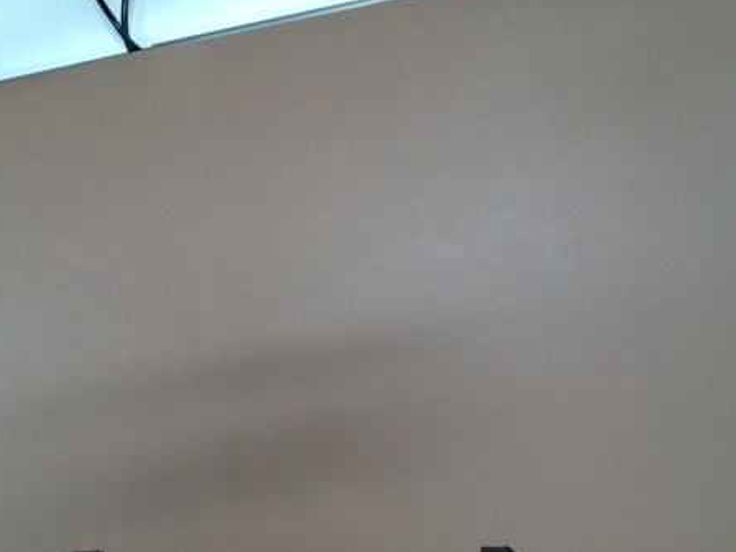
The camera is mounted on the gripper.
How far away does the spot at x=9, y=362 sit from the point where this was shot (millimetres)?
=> 598 millimetres.
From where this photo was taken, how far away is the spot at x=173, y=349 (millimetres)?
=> 594 millimetres.
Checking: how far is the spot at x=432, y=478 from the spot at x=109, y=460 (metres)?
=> 0.312 metres.
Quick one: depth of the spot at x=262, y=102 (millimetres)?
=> 598 millimetres.
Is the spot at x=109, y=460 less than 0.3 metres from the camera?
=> No.
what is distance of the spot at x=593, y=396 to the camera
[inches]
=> 22.9 inches.
